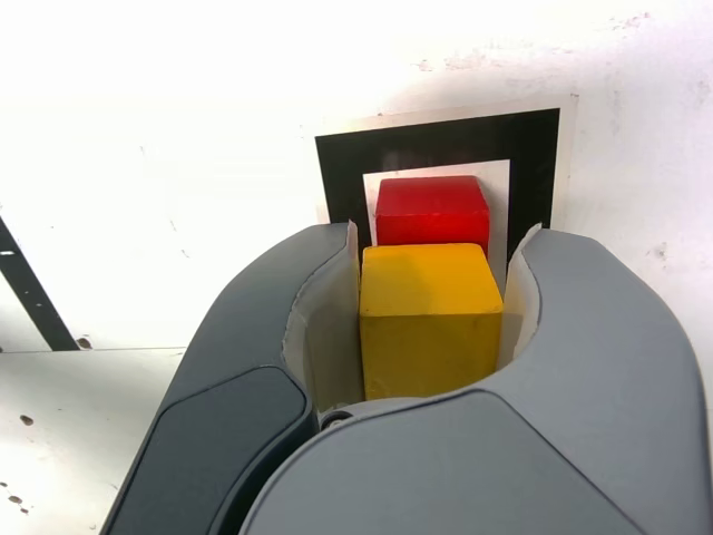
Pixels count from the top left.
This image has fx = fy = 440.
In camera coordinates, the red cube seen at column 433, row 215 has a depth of 153 mm.
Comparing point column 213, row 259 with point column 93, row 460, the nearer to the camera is point column 213, row 259.
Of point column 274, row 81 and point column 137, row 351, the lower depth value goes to point column 274, row 81.
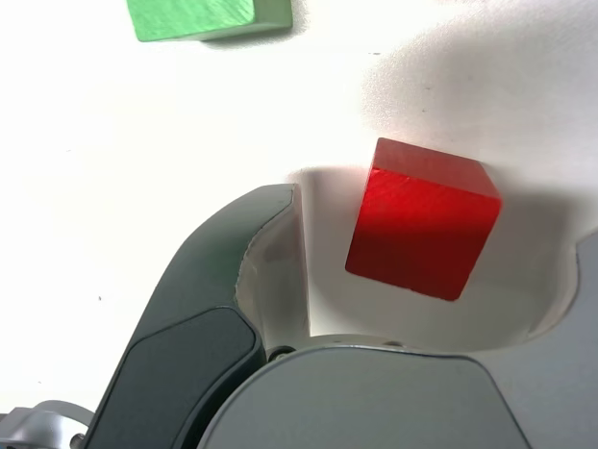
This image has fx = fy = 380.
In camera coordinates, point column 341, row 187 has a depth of 162 mm.
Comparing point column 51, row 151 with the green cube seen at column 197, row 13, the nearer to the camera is the green cube seen at column 197, row 13.
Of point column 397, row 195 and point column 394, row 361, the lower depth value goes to point column 394, row 361.
